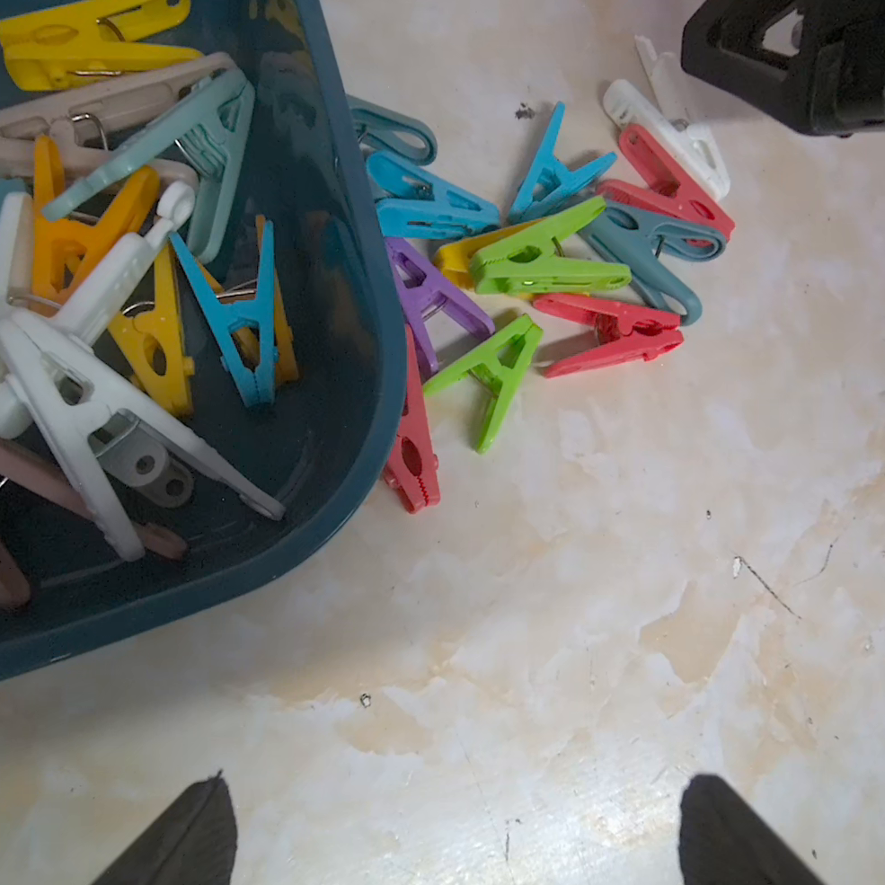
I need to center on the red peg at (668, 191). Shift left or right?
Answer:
Right.
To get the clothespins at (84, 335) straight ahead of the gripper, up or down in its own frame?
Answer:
Up.
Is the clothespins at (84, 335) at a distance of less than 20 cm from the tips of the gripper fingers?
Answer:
Yes.
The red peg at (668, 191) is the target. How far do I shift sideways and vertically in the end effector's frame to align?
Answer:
8.7 cm right, then 7.7 cm up.
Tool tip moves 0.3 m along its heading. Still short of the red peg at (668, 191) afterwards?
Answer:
No.
